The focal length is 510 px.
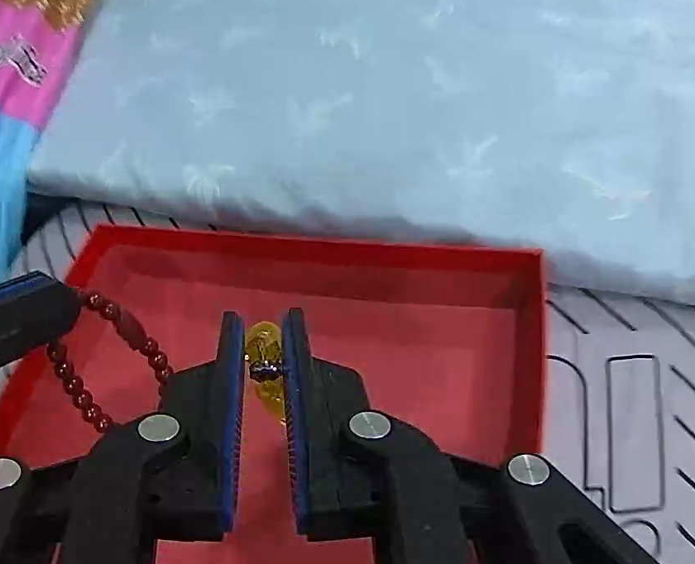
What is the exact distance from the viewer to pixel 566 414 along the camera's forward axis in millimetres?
217

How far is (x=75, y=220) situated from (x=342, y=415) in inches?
12.87

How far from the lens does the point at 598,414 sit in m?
0.21

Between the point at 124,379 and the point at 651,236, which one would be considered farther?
the point at 124,379

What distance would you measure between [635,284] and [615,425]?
0.07 meters

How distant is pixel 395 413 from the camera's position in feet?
0.76

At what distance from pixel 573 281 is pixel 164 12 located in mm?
437

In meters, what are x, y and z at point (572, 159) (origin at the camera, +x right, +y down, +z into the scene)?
(0.125, -0.062, 0.257)

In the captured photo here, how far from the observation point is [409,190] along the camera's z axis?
26.3 centimetres

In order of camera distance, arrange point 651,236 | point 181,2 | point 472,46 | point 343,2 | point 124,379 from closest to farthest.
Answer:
point 651,236 < point 124,379 < point 472,46 < point 343,2 < point 181,2

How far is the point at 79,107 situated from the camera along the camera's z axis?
0.36 meters

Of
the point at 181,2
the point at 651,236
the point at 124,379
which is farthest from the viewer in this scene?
the point at 181,2

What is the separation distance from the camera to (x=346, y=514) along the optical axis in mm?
69

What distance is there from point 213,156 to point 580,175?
0.700 ft

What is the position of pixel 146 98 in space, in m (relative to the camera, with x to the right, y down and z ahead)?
(-0.149, -0.136, 0.345)

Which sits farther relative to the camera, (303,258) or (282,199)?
(282,199)

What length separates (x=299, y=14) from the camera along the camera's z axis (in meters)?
0.38

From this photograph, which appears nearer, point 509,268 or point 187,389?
point 187,389

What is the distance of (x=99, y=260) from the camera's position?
0.27 meters

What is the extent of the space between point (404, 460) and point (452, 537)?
1.7cm

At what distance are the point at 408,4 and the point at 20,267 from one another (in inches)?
14.32

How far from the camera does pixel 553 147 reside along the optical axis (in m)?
0.26

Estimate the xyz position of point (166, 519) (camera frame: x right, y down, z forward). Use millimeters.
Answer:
(-24, 35, 64)
